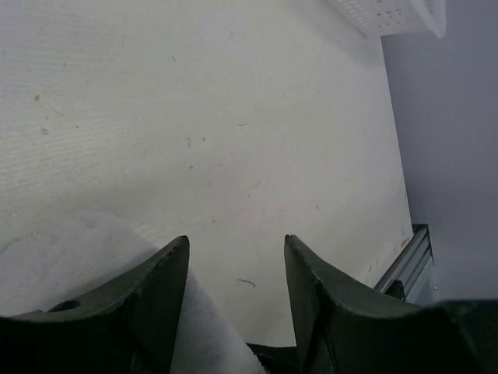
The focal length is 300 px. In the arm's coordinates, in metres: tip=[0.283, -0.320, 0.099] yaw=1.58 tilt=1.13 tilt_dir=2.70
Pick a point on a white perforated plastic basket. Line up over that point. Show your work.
White perforated plastic basket: at (376, 17)
Spot straight below the gripper: (152, 234)
Gap right in the image ≈ 0.291 m
Gap up in the image ≈ 0.289 m
Image right, in the arm's axes = (cos(yaw), sin(yaw)) = (cos(1.58), sin(1.58)) = (-0.009, 1.000)
Image up, in the arm's axes = (-sin(yaw), cos(yaw)) = (-1.000, -0.009)
Move = gap right * image right + gap up * image up = 0.291 * (-0.009, 1.000) + 0.289 * (-1.000, -0.009) = (-0.292, 0.288) m
New position = tip + move = (0.283, -0.320) + (-0.292, 0.288) = (-0.009, -0.032) m
Length of the move = sqrt((-0.292)^2 + 0.288^2) = 0.410 m
Lined up before moving (within 0.02 m)? 0.410 >= 0.02, so no
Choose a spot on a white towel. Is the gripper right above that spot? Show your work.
White towel: at (54, 265)
Spot straight below the gripper: (152, 234)
Gap right in the image ≈ -0.065 m
Gap up in the image ≈ -0.012 m
Image right, in the arm's axes = (cos(yaw), sin(yaw)) = (cos(1.58), sin(1.58)) = (-0.009, 1.000)
Image up, in the arm's axes = (-sin(yaw), cos(yaw)) = (-1.000, -0.009)
Move = gap right * image right + gap up * image up = -0.065 * (-0.009, 1.000) + (-0.012) * (-1.000, -0.009) = (0.013, -0.065) m
New position = tip + move = (0.283, -0.320) + (0.013, -0.065) = (0.296, -0.385) m
Length of the move = sqrt(0.013^2 + (-0.065)^2) = 0.066 m
Lined up (within 0.02 m)? 0.066 >= 0.02, so no
